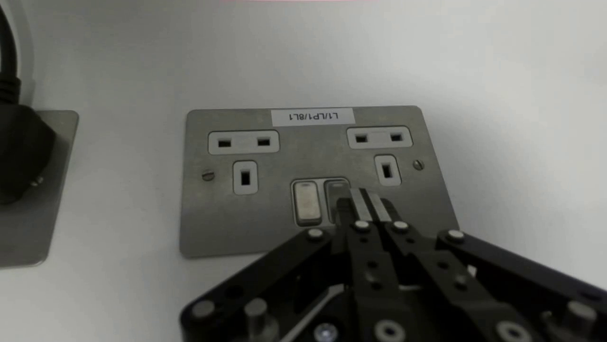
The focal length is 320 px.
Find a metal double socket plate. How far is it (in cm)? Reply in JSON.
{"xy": [234, 223], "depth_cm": 16.6}
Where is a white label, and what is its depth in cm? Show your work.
Position in the image: (315, 117)
Edges: (272, 118), (354, 115)
Span in the image = √((354 − 272)² + (118 − 115)²) = 82 px
Physical span ≈ 5.1 cm
Distance = focal length × physical span ÷ span in the image = 320 × 5.1 ÷ 82 = 19.9 cm
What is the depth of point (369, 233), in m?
0.12
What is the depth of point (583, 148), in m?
0.21
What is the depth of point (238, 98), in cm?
20.1
